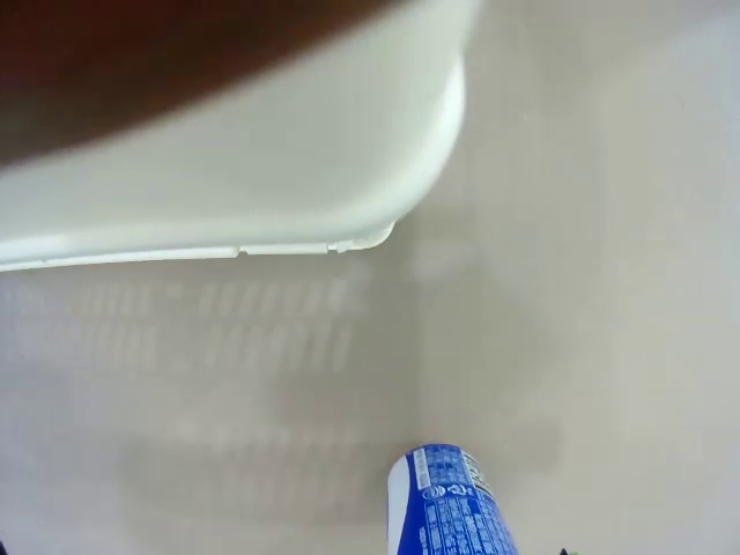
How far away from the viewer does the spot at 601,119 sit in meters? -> Roughly 0.190 m from the viewpoint.
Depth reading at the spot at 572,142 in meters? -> Its depth is about 0.194 m.
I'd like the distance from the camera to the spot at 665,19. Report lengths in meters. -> The camera is 0.163 m from the spot at 665,19.
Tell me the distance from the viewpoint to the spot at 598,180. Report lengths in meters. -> About 0.202 m.
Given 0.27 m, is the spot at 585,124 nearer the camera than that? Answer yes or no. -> yes
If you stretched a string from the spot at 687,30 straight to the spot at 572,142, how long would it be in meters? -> I'd say 0.121 m.
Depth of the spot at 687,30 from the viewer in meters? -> Around 0.166 m.
